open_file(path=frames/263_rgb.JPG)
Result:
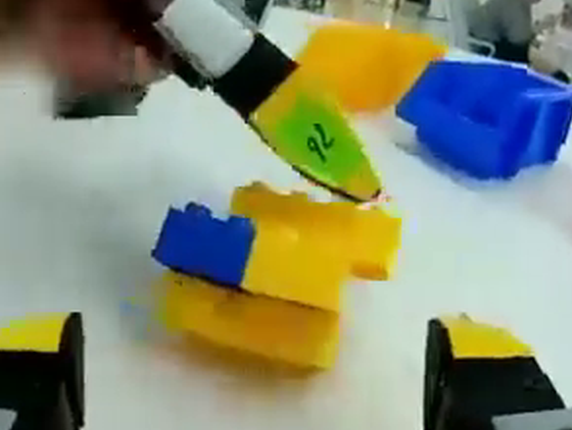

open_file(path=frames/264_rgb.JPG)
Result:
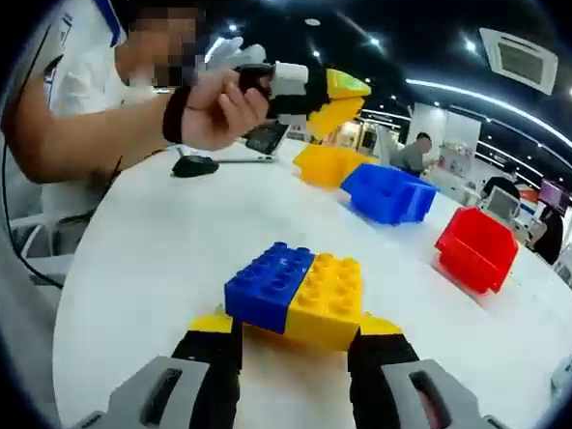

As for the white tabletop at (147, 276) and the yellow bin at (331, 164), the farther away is the yellow bin.
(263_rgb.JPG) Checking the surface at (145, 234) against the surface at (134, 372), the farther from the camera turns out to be the surface at (145, 234).
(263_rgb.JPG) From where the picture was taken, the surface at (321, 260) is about 13 centimetres away.
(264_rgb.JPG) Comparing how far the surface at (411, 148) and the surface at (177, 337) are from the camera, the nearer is the surface at (177, 337).
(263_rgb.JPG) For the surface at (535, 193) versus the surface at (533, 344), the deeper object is the surface at (535, 193).
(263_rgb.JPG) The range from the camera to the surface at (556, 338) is 17 centimetres.
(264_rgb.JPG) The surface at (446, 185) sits 230 centimetres from the camera.
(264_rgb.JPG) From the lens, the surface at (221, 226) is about 23 centimetres away.
